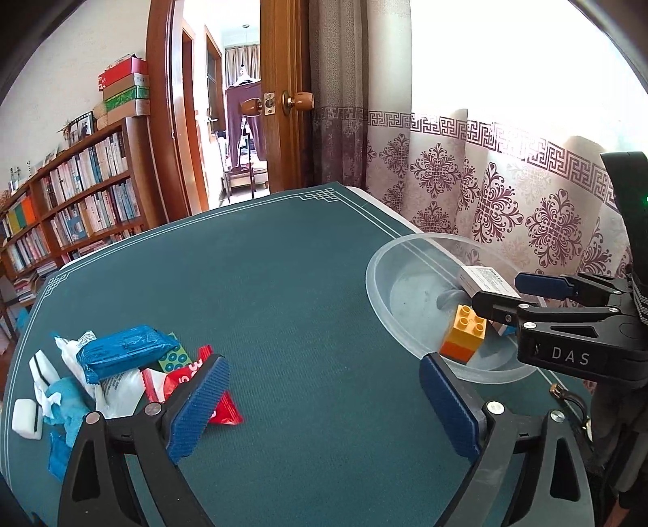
please estimate depth for point (154, 416)
[mm]
Answer:
60
Guess how far point (261, 101) is from the lens. [mm]
Answer:
498
how much behind point (286, 447) is point (170, 125)
[mm]
Answer:
729
Need to know the nearer one: point (295, 296) or point (420, 116).
Answer:
point (295, 296)
How far into the scene is point (307, 266), counting from the camera? [mm]
Answer:
320
I need the actual distance from point (420, 116) to point (170, 125), not the on-screen one. [mm]
Answer:
1167
